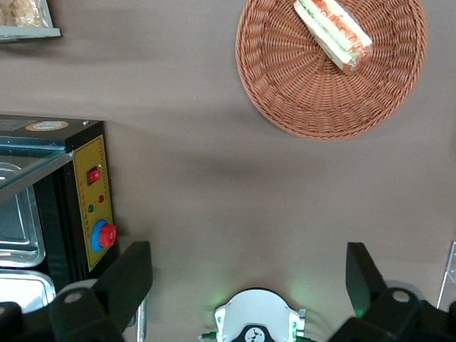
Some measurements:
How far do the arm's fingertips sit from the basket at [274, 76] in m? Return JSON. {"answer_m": 0.438}
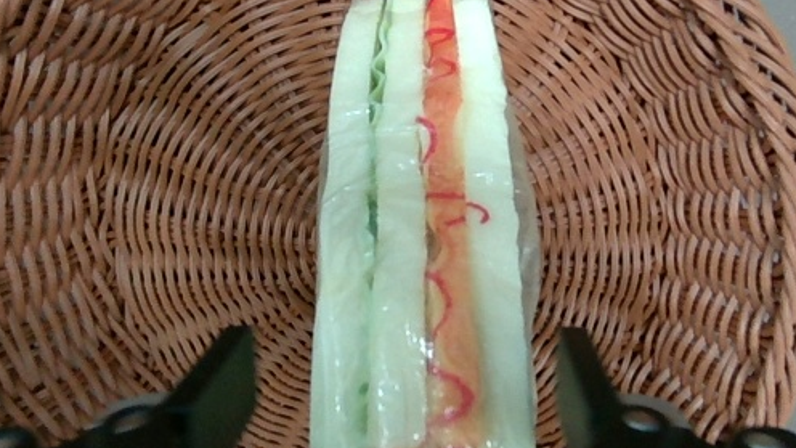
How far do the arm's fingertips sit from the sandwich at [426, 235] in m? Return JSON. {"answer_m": 0.033}
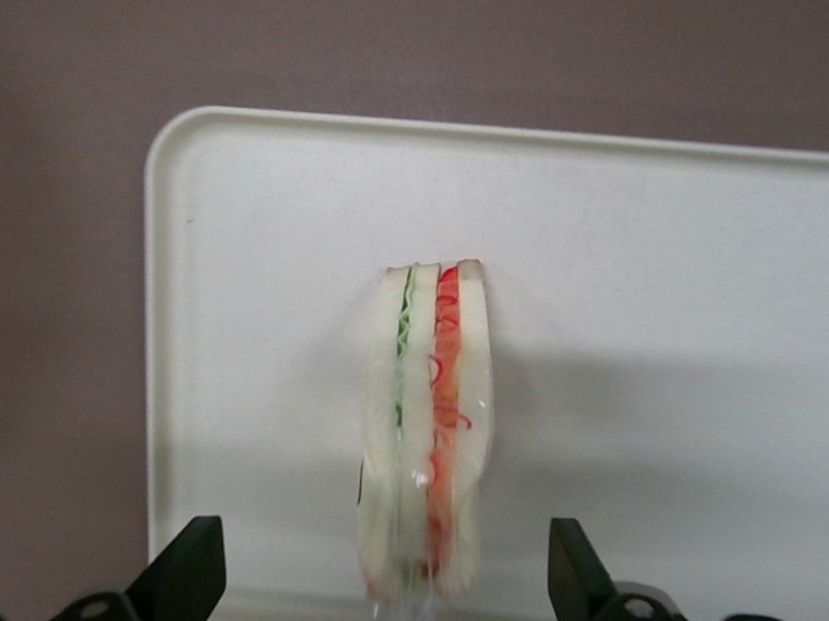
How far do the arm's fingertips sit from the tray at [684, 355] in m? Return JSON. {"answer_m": 0.174}
